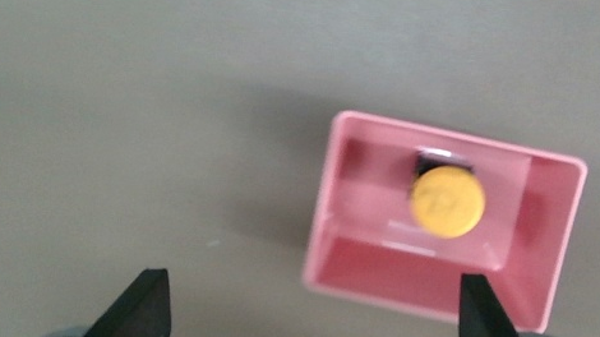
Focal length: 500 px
Input: Before grasping the pink box near <553, 238>, does the gripper need to go left?
Output: No
Input: how far ahead of the gripper tips is the pink box near <553, 238> along its axis
[millimetres]
Output: 131 millimeters
